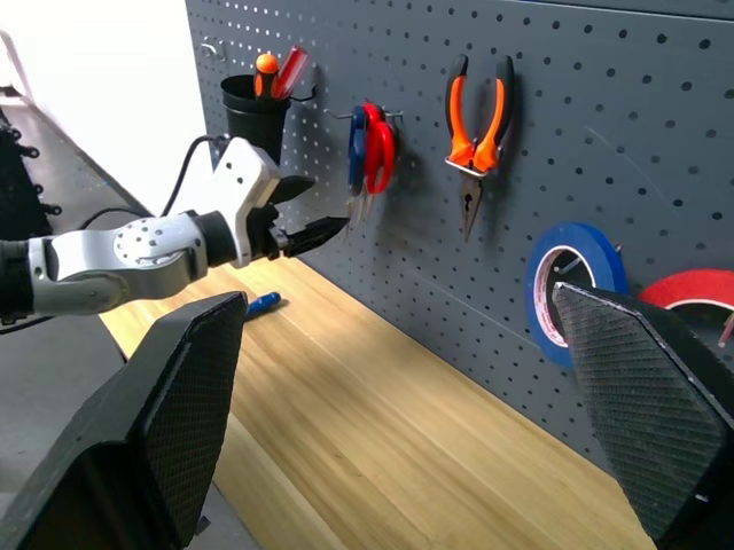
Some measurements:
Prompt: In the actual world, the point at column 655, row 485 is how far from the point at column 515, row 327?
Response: 42.5 cm

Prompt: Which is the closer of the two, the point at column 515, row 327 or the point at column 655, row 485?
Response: the point at column 655, row 485

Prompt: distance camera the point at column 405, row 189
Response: 50.7 cm

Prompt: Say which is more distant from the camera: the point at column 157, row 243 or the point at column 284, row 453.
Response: the point at column 284, row 453

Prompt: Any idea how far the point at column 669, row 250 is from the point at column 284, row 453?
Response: 38.4 cm

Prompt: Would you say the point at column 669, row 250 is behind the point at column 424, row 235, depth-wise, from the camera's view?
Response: nope

